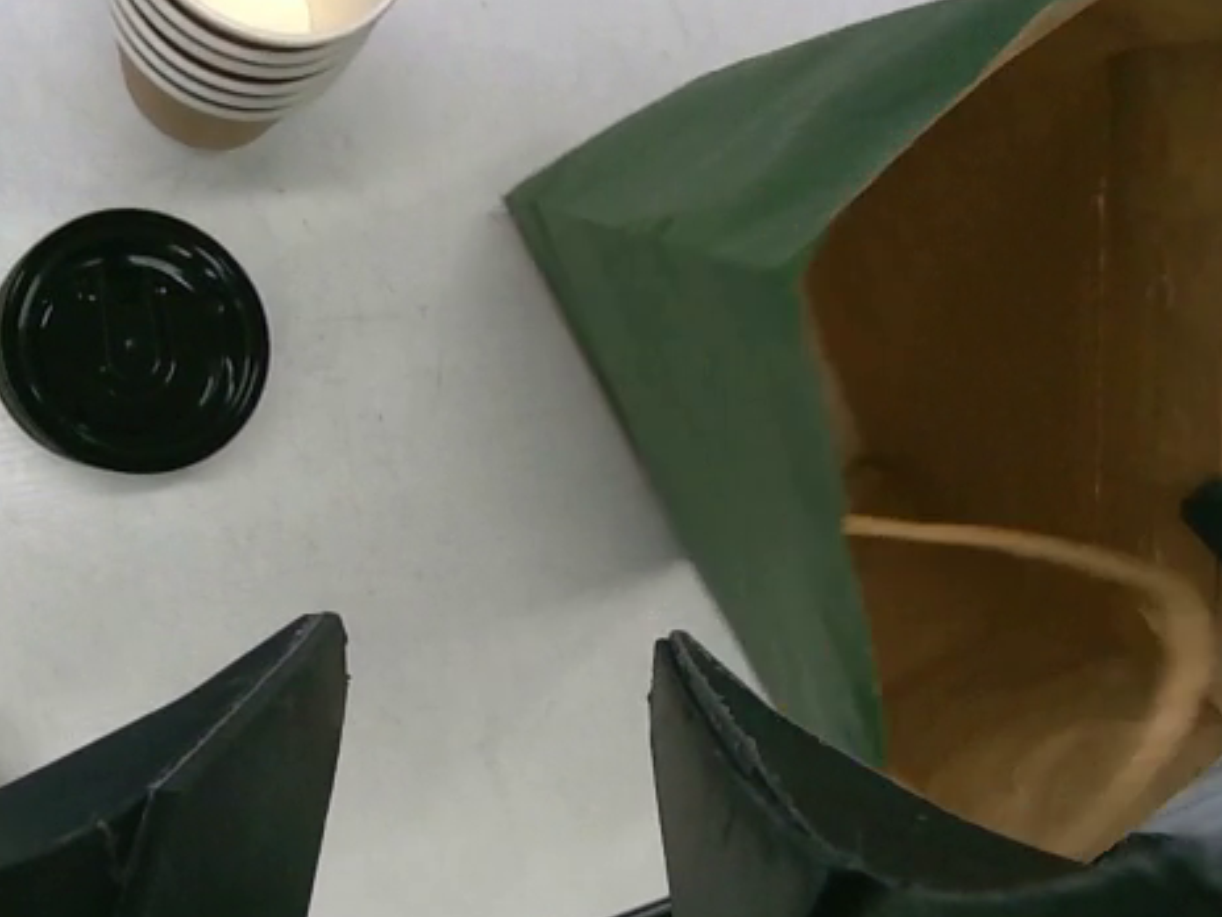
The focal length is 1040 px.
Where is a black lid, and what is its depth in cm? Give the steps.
Pixel: (127, 338)
Opposite edges: (127, 209), (127, 472)
Size in the image = 472 - 209 = 263 px
Actual size: about 8.9 cm
Distance = focal length * actual size / size in the image = 1040 * 8.9 / 263 = 35.2 cm
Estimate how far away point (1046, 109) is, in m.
0.307
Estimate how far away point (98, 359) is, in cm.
35.8
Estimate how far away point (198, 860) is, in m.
0.087
